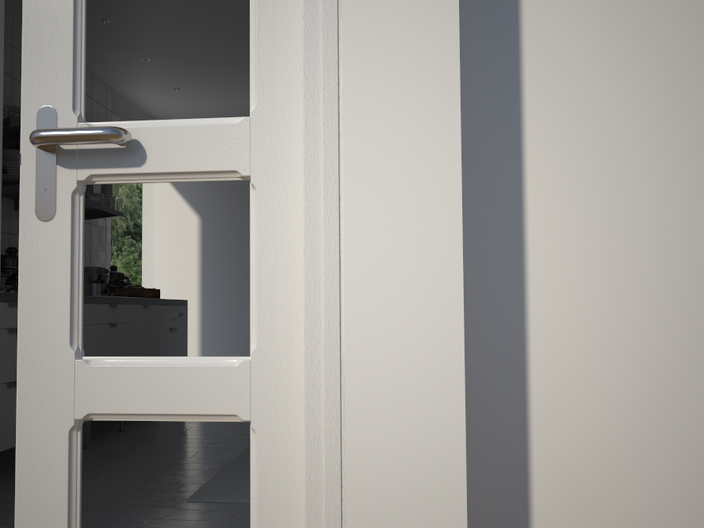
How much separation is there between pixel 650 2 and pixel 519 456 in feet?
3.00

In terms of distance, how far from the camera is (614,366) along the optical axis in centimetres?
135

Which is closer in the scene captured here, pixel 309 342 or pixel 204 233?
pixel 309 342

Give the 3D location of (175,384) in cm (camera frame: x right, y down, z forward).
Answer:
(-32, 22, 126)

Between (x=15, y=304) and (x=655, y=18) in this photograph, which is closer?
(x=655, y=18)

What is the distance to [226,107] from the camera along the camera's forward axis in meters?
6.31

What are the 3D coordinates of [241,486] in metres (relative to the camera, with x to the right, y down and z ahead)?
(-0.47, 0.94, 2.95)

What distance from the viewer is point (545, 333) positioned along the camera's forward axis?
1.36 meters

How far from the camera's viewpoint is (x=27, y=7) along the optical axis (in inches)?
52.4

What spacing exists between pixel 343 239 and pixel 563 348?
495 mm

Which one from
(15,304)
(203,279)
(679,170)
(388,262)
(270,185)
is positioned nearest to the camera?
(388,262)

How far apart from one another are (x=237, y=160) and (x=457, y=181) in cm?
40

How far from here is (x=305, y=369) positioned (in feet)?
3.90

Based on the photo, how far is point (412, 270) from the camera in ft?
3.88

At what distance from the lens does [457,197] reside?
118 cm

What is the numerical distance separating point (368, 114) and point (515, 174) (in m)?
0.35

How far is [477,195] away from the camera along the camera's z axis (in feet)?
4.56

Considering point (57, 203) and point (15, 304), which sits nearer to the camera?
point (57, 203)

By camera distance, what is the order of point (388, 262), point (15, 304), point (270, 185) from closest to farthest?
point (388, 262)
point (270, 185)
point (15, 304)

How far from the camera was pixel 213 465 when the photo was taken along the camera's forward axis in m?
3.38

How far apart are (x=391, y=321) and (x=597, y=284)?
447 millimetres

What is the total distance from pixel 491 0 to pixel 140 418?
1055 millimetres

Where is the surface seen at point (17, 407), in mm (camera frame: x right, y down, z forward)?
(-617, 264, 1282)
